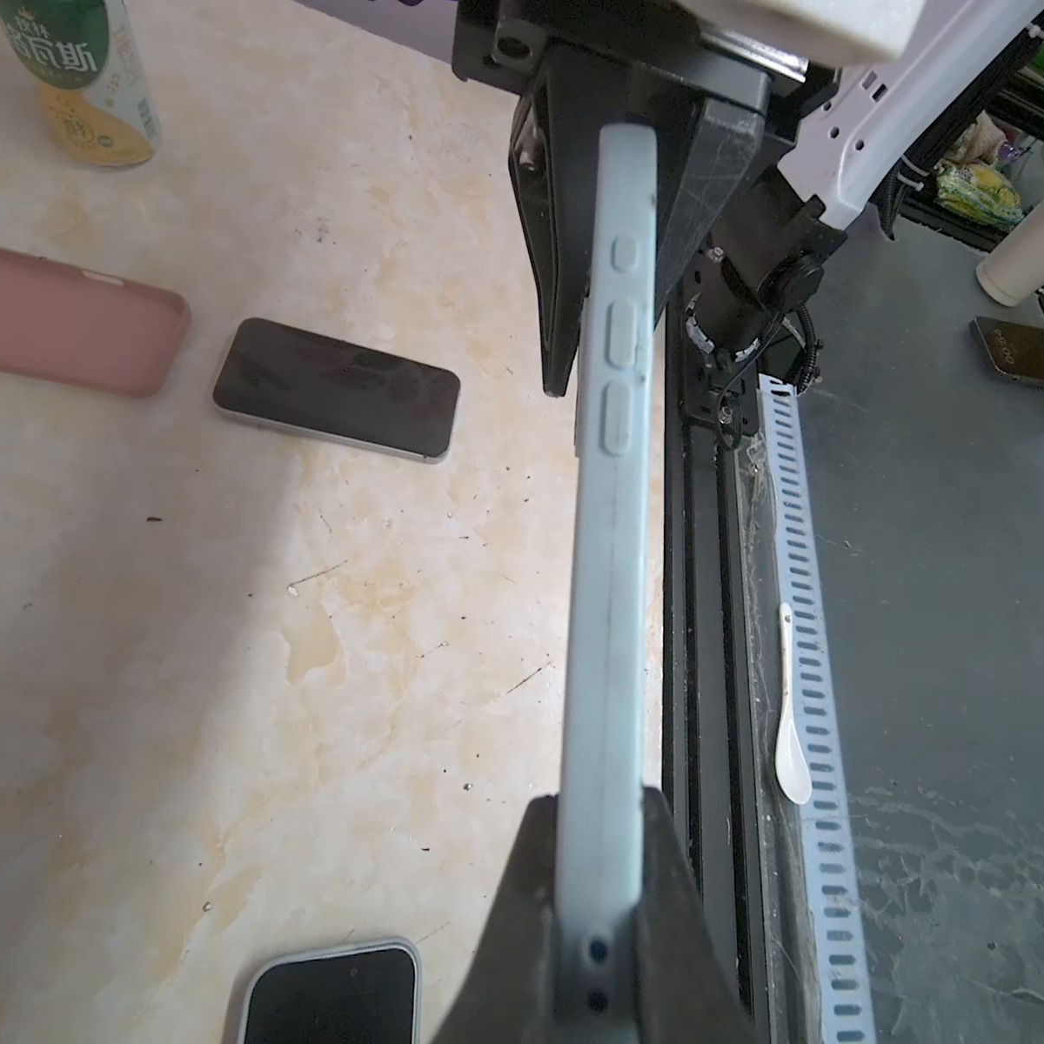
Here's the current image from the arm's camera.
**Question:** What's the depth of the bare phone at (333, 389) in this frame in m? A rough figure will do.
**Answer:** 0.39

**Question:** From the camera, how far is the pale blue-grey phone case at (613, 542) in m? A rough figure will do.
**Answer:** 0.08

**Question:** How far should the jaws open to grab the bare phone at (333, 389) in m? A rough figure will do.
**Answer:** 0.07

